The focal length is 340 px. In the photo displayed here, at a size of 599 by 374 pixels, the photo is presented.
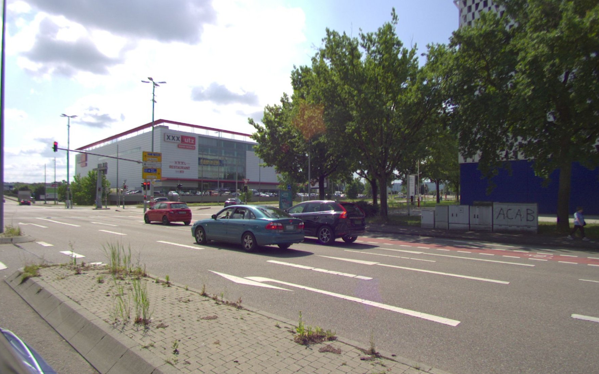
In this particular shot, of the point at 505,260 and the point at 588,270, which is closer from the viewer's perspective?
the point at 588,270

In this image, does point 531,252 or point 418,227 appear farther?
point 418,227

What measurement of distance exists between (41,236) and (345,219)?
40.5 feet

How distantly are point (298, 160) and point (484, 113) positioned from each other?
19.6 meters

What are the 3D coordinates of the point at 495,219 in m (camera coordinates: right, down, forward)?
(10.81, 1.75, 18.59)

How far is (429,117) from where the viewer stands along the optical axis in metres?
21.4

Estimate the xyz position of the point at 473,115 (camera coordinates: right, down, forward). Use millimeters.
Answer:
(8697, -3478, 16902)

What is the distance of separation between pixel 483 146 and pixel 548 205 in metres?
13.5

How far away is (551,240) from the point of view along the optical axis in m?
15.7

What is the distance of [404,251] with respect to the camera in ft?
38.0

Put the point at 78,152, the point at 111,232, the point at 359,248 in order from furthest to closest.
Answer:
the point at 78,152
the point at 111,232
the point at 359,248

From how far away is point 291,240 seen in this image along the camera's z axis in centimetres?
934

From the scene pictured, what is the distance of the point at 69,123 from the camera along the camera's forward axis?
53.5 meters

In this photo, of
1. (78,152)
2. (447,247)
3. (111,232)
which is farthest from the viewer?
(78,152)

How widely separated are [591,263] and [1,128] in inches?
802

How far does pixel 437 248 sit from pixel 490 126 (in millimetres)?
11128

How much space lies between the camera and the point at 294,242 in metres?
9.45

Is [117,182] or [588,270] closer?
[588,270]

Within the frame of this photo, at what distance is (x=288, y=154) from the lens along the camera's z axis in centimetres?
3349

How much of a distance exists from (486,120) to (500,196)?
15396 millimetres

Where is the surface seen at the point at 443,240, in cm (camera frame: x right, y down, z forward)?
(702, 253, 1638)

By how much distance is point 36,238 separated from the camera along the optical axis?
490 inches

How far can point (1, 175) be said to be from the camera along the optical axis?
12686 millimetres
